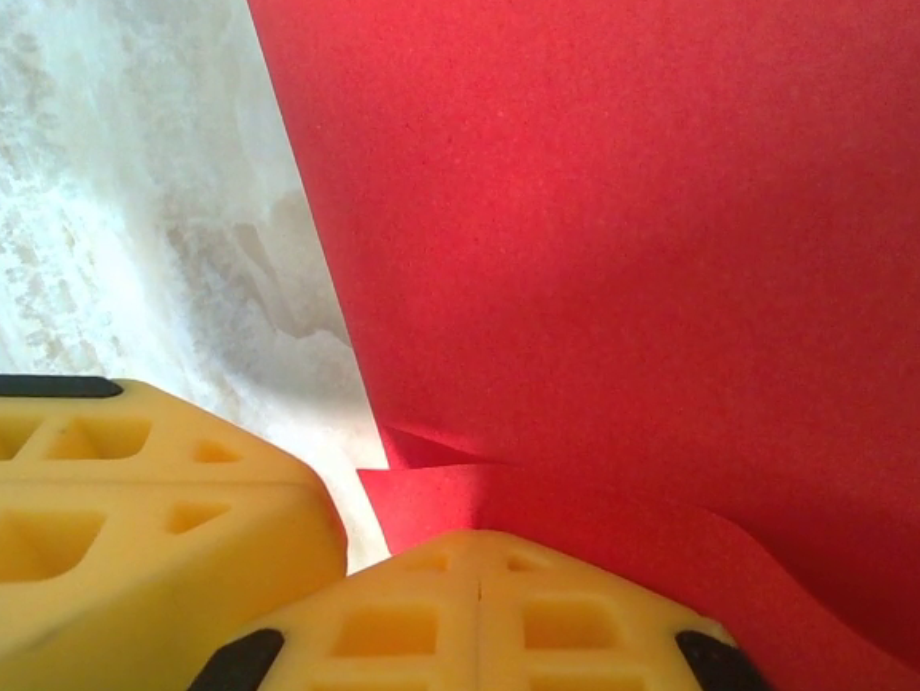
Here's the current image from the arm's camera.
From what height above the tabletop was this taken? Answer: 5.2 centimetres.
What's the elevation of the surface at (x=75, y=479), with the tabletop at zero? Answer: 4.2 centimetres.
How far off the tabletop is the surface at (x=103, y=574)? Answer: 4.5 centimetres.
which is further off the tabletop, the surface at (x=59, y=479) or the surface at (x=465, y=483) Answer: The surface at (x=59, y=479).
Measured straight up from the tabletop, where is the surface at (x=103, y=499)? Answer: 4.1 centimetres.
